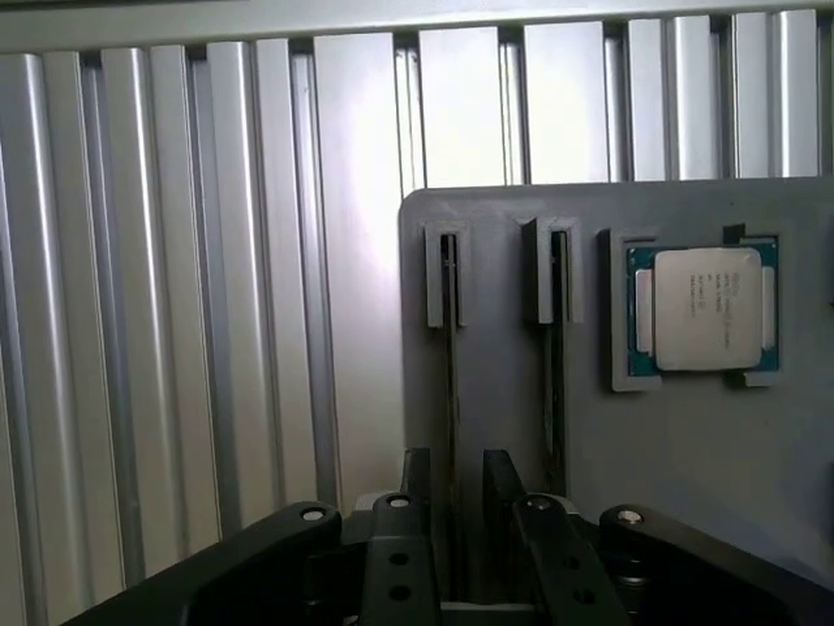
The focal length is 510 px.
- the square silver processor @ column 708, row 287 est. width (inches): 1.5
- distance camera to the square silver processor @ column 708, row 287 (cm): 17.6
